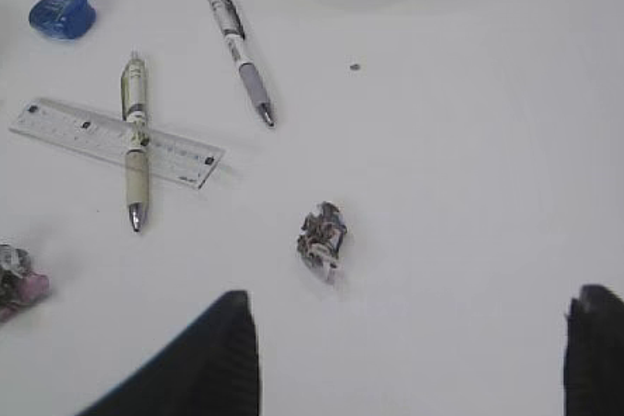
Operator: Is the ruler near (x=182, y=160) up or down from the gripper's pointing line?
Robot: Down.
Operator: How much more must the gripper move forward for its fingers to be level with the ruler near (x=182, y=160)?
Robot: Roughly 11.5 inches.
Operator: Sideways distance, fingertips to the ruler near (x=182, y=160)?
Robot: Left: 5.3 inches.
